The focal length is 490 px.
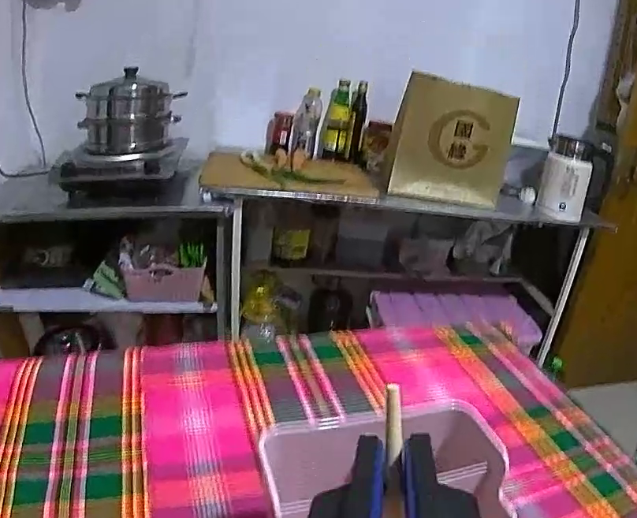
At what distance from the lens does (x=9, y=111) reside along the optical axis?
1.175 m

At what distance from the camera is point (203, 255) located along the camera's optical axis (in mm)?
1224

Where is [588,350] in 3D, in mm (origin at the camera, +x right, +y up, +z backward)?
(1004, -325, -1587)

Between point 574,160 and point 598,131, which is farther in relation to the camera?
point 598,131

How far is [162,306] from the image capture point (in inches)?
47.99

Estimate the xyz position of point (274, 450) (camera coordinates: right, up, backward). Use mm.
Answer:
(-29, -115, -279)

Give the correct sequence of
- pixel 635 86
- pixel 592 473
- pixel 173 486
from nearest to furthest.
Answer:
1. pixel 173 486
2. pixel 592 473
3. pixel 635 86

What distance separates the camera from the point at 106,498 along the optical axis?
36.2 cm

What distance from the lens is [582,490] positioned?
1.310ft

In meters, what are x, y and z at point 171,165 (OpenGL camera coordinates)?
(-0.364, 0.235, -1.145)

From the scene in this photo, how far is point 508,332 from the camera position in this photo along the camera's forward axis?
69.9 cm

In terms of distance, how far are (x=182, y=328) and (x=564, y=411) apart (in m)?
1.156

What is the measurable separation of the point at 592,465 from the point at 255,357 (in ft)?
1.361

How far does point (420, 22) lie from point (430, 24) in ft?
0.117

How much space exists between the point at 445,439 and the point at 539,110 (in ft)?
5.339

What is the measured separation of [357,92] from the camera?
1.483 m

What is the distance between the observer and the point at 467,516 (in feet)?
0.266

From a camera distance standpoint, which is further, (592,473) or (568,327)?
(568,327)

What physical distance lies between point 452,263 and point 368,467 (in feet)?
5.265

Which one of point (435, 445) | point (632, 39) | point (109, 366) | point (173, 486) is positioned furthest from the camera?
point (632, 39)

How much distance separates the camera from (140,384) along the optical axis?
50.9cm

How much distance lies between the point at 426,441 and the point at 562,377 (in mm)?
1644

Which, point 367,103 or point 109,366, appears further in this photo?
point 367,103
